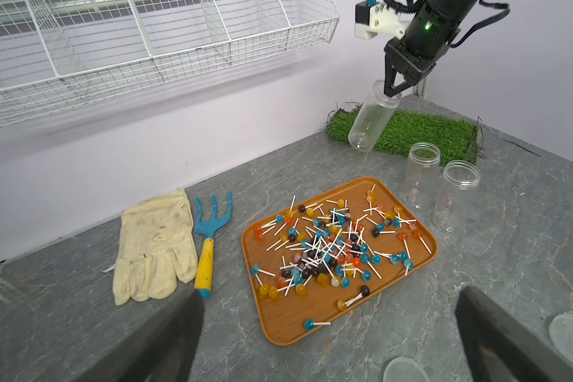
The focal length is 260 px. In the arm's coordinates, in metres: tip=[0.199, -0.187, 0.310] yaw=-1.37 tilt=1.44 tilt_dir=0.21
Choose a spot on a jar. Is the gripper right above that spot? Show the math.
Jar: pixel (378, 109)
Going straight down, the gripper lands: below the image
Error right in the image ≈ 0.086 m
Error up in the image ≈ 0.350 m
Image right, in the arm's axes = (cos(yaw), sin(yaw)) = (cos(-1.37), sin(-1.37)) = (0.199, -0.980)
Image up, in the arm's axes = (-sin(yaw), cos(yaw)) = (0.980, 0.199)
Move = error right × image right + error up × image up = 0.086 × (0.199, -0.980) + 0.350 × (0.980, 0.199) = (0.360, -0.015) m
New position = tip + move = (0.199, -0.187) + (0.360, -0.015) = (0.559, -0.202) m
Length of the move = √(0.360² + (-0.015)²) = 0.360 m
Lined up (within 0.02 m)? 0.360 ≥ 0.02, so no
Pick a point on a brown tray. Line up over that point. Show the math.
Brown tray: pixel (286, 312)
Going straight down, the gripper lands: below the image
Error right in the image ≈ -0.073 m
Error up in the image ≈ 0.141 m
Image right, in the arm's axes = (cos(yaw), sin(yaw)) = (cos(-1.37), sin(-1.37)) = (0.199, -0.980)
Image up, in the arm's axes = (-sin(yaw), cos(yaw)) = (0.980, 0.199)
Move = error right × image right + error up × image up = -0.073 × (0.199, -0.980) + 0.141 × (0.980, 0.199) = (0.124, 0.100) m
New position = tip + move = (0.199, -0.187) + (0.124, 0.100) = (0.323, -0.087) m
Length of the move = √(0.124² + 0.100²) = 0.159 m
Lined up before moving (within 0.02 m)? 0.159 ≥ 0.02, so no
